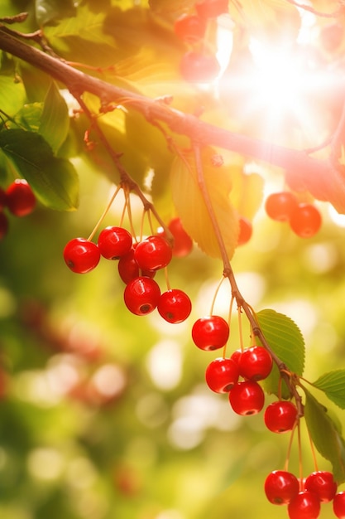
The cherry at pixel (141, 295) is approximately 2.1 centimetres in width.
The real-world length of the cluster of cherries at pixel (136, 266) comes to approximately 7.4 centimetres.
Measured point to point, the cherry branch at pixel (235, 286) and the yellow leaf at pixel (198, 205) are 8.4 centimetres apart.
